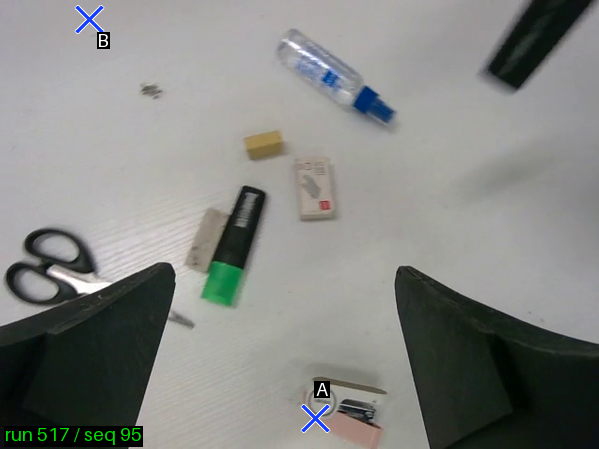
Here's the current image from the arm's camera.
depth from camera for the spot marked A 27.0 cm.
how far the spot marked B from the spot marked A 42.9 cm.
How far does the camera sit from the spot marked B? 36.5 cm.
